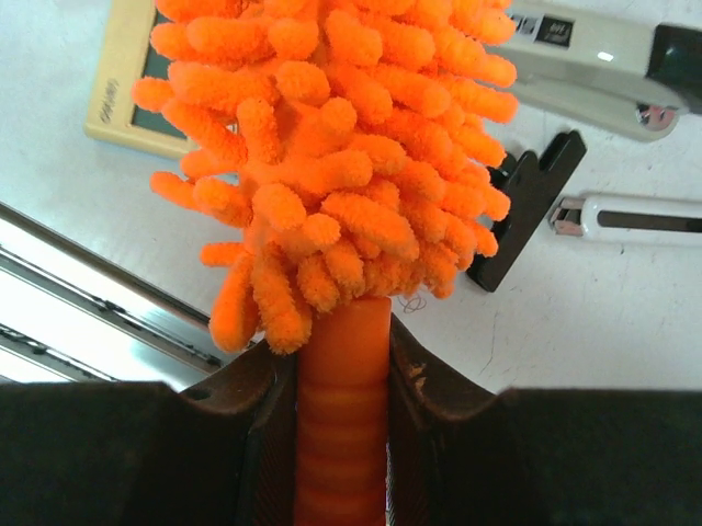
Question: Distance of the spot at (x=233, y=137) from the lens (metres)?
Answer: 0.094 metres

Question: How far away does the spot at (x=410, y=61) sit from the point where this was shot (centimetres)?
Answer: 9.0 centimetres

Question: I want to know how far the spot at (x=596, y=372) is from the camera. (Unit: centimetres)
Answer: 26.6 centimetres

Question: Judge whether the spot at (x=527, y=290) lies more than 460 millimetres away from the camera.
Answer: nope

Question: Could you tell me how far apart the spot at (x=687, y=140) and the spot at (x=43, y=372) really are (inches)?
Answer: 14.8 inches

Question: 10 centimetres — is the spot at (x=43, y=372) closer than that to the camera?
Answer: nope

